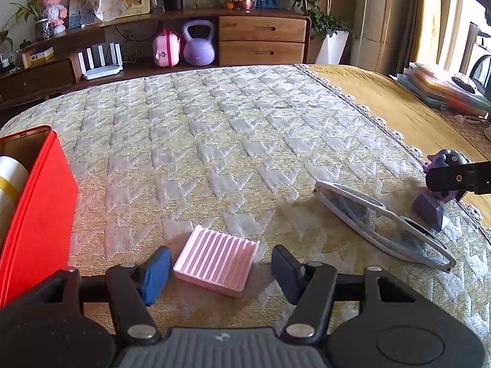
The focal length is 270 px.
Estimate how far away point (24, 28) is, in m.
1.215
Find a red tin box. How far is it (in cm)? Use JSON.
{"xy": [36, 247], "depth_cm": 12.0}
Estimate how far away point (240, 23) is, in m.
1.233
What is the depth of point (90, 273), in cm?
15.4
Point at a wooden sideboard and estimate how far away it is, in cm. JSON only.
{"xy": [255, 36], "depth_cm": 129.1}
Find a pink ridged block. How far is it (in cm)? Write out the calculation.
Position in the image: (215, 261)
Edge pixels: (183, 249), (249, 270)
Size in pixels = √((249 − 183)² + (270 − 249)²) = 69 px
Real size ≈ 4.1 cm
Depth = focal length × real size ÷ size in pixels = 270 × 4.1 ÷ 69 = 16.0 cm
